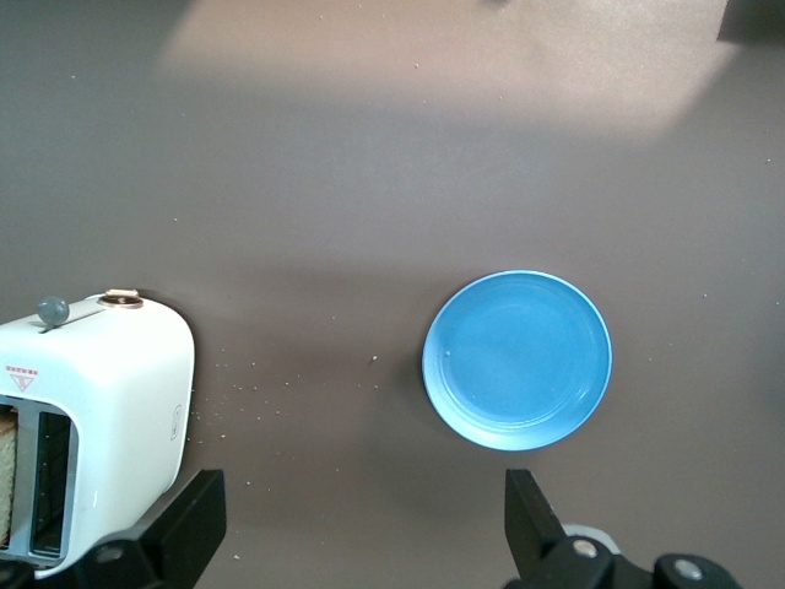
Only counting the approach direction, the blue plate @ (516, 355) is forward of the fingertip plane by 35.3cm.
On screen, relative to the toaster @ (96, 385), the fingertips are lower.
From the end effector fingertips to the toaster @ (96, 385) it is 30.1cm.
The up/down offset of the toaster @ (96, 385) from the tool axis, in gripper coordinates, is 2.2cm down.
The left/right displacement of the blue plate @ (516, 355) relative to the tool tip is 14.1cm to the right.
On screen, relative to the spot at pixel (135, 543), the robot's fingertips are higher.
